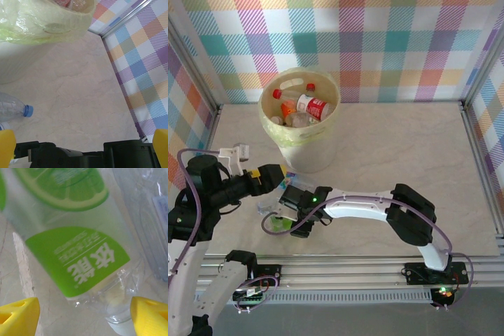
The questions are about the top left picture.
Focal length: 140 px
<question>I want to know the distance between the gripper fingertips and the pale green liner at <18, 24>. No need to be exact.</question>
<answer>17 cm</answer>
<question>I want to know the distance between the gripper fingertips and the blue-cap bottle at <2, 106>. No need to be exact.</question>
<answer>28 cm</answer>
